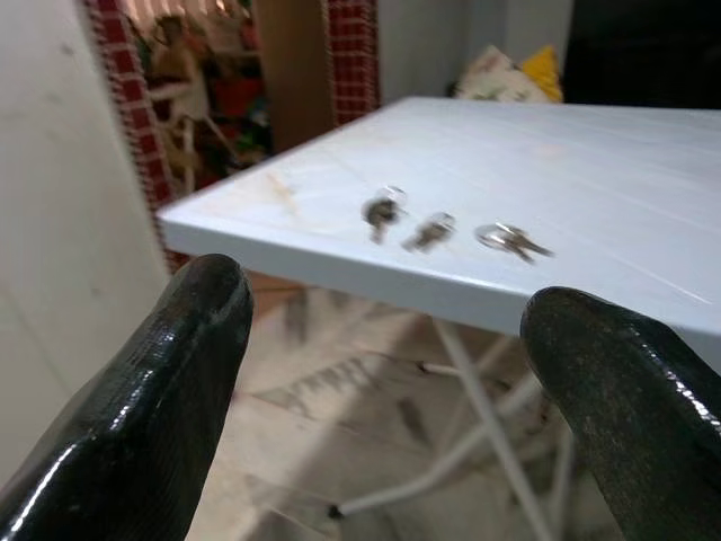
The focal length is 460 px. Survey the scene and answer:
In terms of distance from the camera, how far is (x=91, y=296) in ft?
2.890

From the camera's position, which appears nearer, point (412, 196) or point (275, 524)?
point (412, 196)

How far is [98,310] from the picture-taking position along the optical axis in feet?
2.934

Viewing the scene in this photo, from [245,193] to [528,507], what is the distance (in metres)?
0.635

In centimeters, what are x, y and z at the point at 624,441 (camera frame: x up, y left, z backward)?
(-2.6, -4.1, -7.1)

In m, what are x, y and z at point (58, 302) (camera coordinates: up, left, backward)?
(-0.058, 0.564, -0.840)

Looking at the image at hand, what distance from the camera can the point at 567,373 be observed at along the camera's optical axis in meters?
0.087

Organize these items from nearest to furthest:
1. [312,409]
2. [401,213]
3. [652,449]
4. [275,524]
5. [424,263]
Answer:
1. [652,449]
2. [424,263]
3. [401,213]
4. [275,524]
5. [312,409]

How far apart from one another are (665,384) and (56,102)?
0.998 metres

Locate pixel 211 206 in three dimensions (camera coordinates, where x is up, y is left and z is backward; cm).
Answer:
(7.8, 18.5, -55.5)

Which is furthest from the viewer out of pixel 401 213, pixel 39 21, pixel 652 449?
pixel 39 21

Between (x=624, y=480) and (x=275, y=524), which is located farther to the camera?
(x=275, y=524)

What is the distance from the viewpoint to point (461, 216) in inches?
18.63

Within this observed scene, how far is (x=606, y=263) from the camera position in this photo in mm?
378

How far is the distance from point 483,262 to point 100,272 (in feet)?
2.587

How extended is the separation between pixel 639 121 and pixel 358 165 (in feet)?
1.922

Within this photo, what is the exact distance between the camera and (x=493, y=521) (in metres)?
0.879

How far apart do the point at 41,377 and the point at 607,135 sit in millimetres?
1120

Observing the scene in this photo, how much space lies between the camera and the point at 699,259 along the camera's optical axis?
37.6 centimetres

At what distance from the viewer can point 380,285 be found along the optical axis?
16.18 inches

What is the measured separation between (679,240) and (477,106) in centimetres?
67.0

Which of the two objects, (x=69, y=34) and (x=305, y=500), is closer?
(x=69, y=34)

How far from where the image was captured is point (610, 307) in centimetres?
8.4
